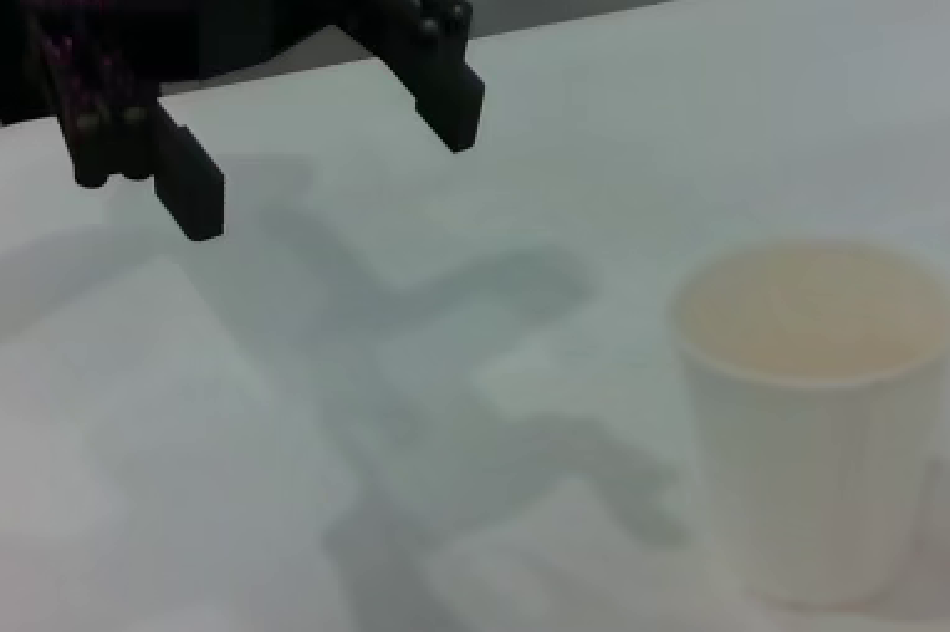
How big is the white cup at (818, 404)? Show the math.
Physical span ≈ 10.2 cm
Edge pixels: (818, 242), (818, 605)
Span in pixels = 605 − 242 = 363 px
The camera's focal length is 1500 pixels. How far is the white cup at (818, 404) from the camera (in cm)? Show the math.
Depth = focal length × physical span ÷ span in pixels = 1500 × 10.2 ÷ 363 = 42.1 cm
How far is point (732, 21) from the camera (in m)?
0.771
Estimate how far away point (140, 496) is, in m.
0.497
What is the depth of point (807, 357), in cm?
42.5
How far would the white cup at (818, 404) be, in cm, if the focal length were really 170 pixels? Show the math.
Depth = focal length × physical span ÷ span in pixels = 170 × 10.2 ÷ 363 = 4.8 cm
